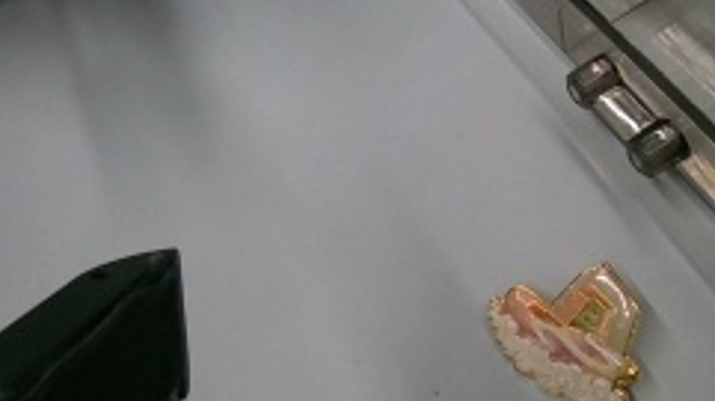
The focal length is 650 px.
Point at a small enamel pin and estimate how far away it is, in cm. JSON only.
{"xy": [565, 337], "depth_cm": 14.6}
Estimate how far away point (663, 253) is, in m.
0.157
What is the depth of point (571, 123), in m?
0.180
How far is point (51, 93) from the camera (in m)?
0.240
